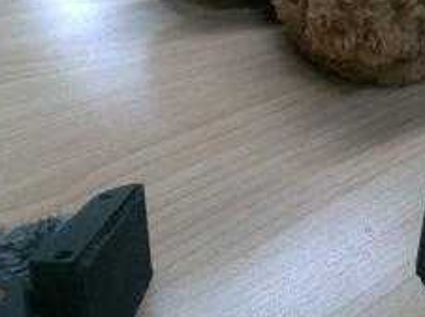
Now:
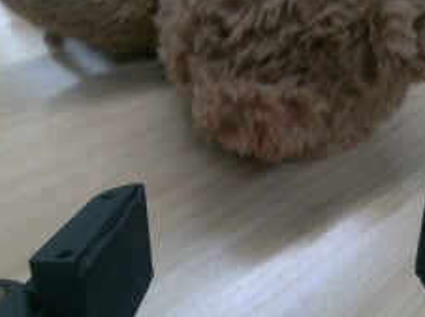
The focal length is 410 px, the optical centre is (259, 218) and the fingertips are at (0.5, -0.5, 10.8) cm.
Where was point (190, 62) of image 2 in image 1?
out of view
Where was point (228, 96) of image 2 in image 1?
out of view
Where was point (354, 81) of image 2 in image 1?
out of view
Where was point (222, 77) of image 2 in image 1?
out of view
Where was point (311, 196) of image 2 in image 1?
[391, 114]
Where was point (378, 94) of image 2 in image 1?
out of view
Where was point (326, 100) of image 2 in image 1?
[423, 6]
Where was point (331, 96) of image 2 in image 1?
out of view
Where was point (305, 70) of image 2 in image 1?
out of view
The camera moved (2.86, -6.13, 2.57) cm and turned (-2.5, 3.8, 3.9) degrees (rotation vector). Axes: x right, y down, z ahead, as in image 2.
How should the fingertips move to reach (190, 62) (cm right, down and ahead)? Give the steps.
In image 1: out of view, so can't triangulate
Depth ≈ 16.6 cm
Right of the camera = (x − centre x) × depth / focal length = (190 − 259) × 16.6 / 410 = -2.8 cm
Down from the camera = (y − centre y) × depth / focal length = (62 − 218) × 16.6 / 410 = -6.3 cm
Offset = (right, down, depth) − fingertips = (-2.8, -6.3, 16.6) − (0.5, -0.5, 10.8) = (-3.3, -5.8, 5.8) cm
Between the fingers? no
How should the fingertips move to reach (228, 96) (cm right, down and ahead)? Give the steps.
In image 1: out of view, so can't triangulate
Depth ≈ 15.3 cm
Right of the camera = (x − centre x) × depth / focal length = (228 − 259) × 15.3 / 410 = -1.2 cm
Down from the camera = (y − centre y) × depth / focal length = (96 − 218) × 15.3 / 410 = -4.6 cm
Offset = (right, down, depth) − fingertips = (-1.2, -4.6, 15.3) − (0.5, -0.5, 10.8) = (-1.7, -4.1, 4.5) cm
Between the fingers? no
